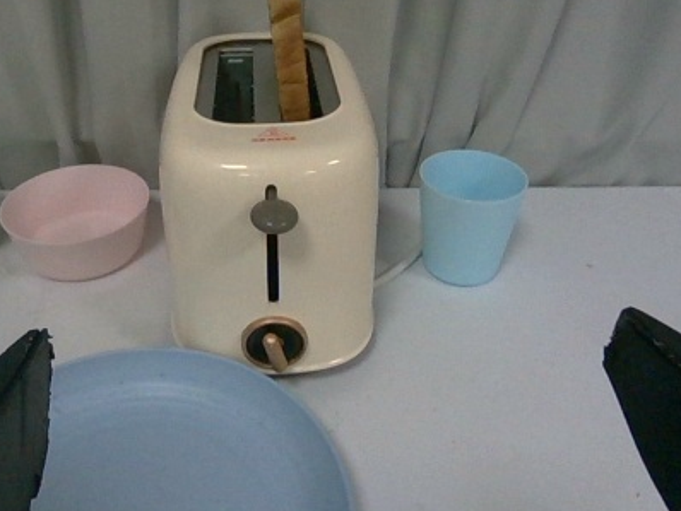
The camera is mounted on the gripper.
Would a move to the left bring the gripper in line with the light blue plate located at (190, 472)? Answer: Yep.
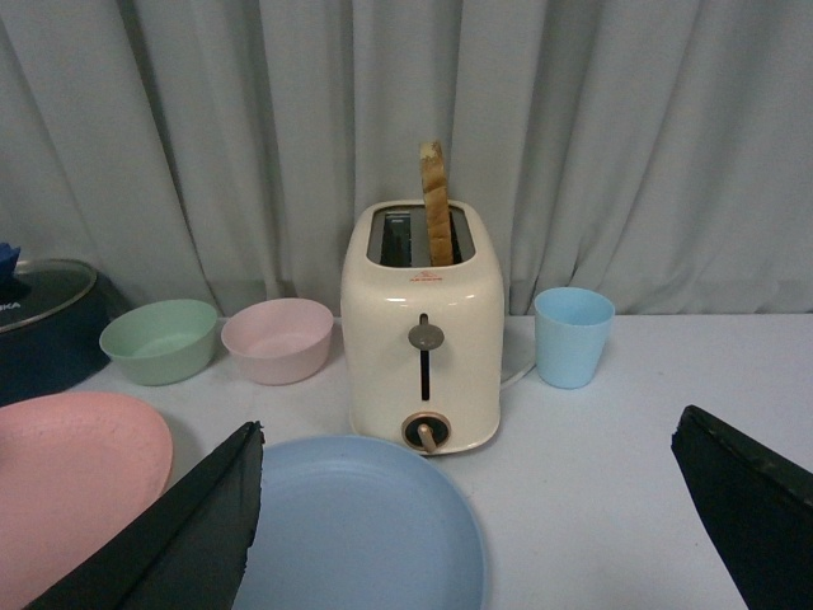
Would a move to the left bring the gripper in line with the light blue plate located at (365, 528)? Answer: Yep.
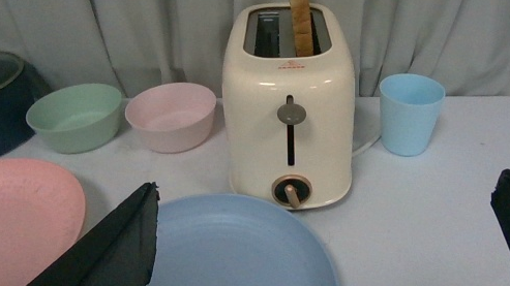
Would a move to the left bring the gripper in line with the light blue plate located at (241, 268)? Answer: Yep.
